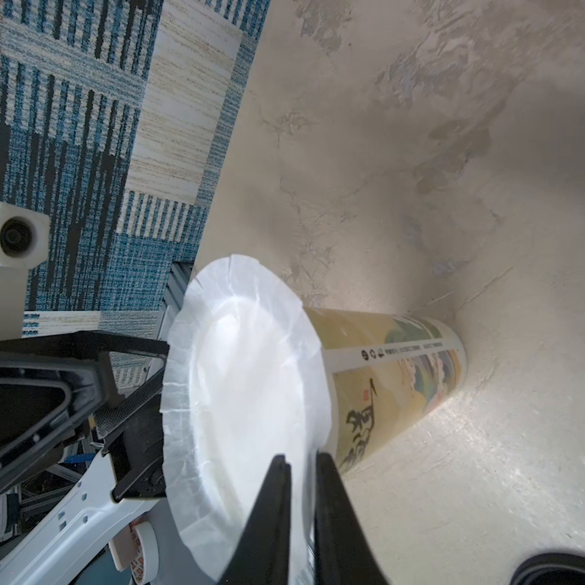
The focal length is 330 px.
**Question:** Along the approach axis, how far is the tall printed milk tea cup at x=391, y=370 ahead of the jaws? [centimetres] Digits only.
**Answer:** 6.2

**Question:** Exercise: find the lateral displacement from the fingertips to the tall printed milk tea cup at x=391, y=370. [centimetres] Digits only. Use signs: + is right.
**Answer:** +4.2

